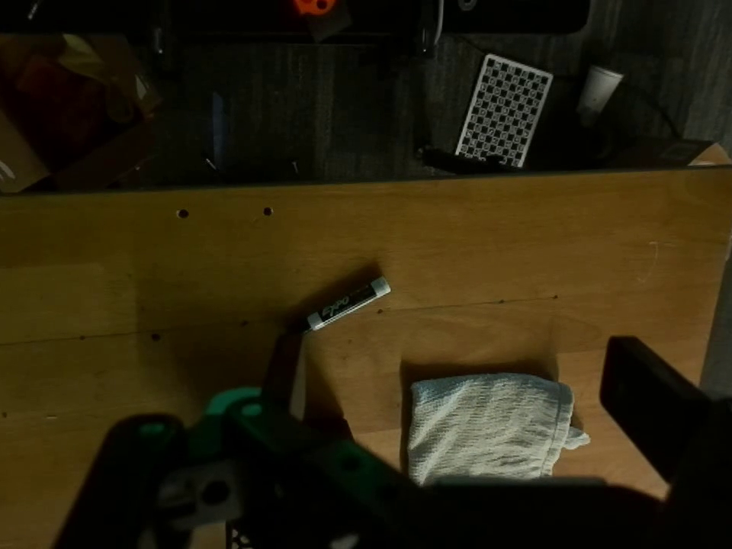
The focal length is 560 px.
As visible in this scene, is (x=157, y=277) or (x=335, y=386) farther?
(x=335, y=386)

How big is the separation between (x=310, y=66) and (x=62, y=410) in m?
1.039

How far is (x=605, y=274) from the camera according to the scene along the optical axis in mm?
669

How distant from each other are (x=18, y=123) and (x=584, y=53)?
1.367 m

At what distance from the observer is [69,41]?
118.2 centimetres

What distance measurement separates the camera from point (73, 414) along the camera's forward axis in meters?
0.570

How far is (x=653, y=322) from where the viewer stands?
708 millimetres

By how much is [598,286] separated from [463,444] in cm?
24.9

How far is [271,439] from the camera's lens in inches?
4.10

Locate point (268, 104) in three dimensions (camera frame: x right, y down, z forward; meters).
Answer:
(-0.238, -0.416, 1.366)

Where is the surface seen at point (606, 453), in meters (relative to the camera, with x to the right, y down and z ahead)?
(0.322, 0.240, 0.759)

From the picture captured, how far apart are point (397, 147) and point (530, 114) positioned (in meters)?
0.375

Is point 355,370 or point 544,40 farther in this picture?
point 544,40

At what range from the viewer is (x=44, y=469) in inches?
22.87

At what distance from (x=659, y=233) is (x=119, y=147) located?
100.2 centimetres

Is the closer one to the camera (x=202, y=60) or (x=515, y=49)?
(x=202, y=60)

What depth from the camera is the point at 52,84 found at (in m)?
1.208

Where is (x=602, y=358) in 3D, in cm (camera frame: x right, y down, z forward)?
(29.6, 10.6, 70.8)

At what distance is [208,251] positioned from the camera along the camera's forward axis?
21.69 inches

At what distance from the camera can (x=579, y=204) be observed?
0.631 m

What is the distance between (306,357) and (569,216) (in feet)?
1.093

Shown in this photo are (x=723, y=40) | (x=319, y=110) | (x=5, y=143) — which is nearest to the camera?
(x=5, y=143)

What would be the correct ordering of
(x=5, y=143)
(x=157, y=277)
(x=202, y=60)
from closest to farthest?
(x=157, y=277)
(x=5, y=143)
(x=202, y=60)
